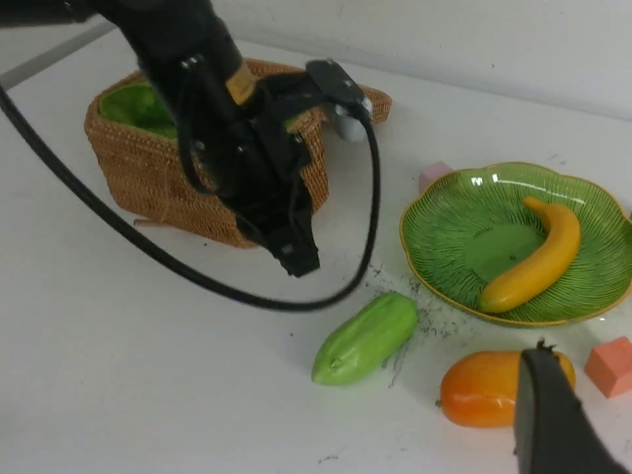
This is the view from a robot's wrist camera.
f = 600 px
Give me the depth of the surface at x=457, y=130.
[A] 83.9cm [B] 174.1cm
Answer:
A
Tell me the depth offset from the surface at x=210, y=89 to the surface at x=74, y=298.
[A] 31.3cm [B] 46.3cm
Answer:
A
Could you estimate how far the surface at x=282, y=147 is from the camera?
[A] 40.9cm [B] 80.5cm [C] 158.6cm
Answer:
A
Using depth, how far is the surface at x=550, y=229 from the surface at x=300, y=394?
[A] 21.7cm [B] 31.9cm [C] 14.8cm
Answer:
B
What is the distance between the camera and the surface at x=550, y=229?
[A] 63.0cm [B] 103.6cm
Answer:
A
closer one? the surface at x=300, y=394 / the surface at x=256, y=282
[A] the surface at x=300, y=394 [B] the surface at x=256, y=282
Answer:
A
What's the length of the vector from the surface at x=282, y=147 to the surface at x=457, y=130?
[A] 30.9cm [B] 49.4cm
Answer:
B
